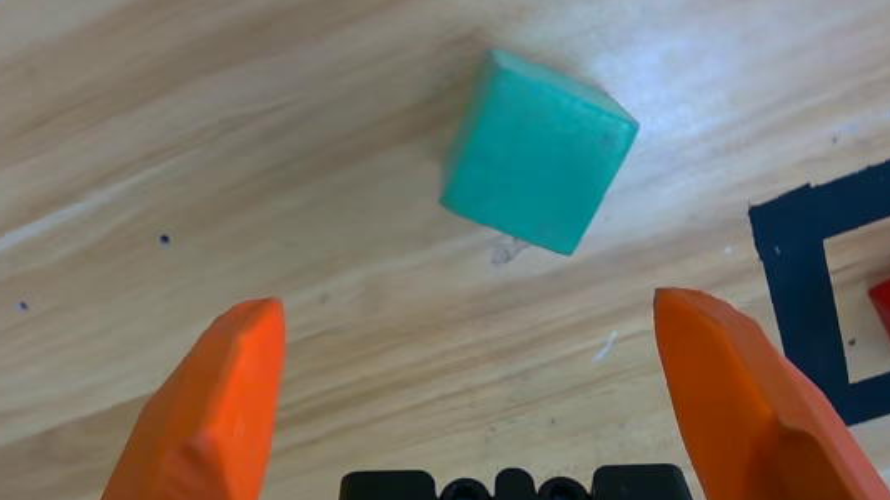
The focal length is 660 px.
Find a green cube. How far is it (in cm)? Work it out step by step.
Pixel: (544, 142)
Endpoints: (462, 125), (609, 184)
Size in pixels = sqrt((609 - 462)^2 + (184 - 125)^2) = 158 px
Physical size: about 4.2 cm
Distance from the camera = focal length * physical size / size in pixels = 660 * 4.2 / 158 = 17.5 cm
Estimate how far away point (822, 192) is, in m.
0.211
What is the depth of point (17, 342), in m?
0.254
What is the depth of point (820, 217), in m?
0.215
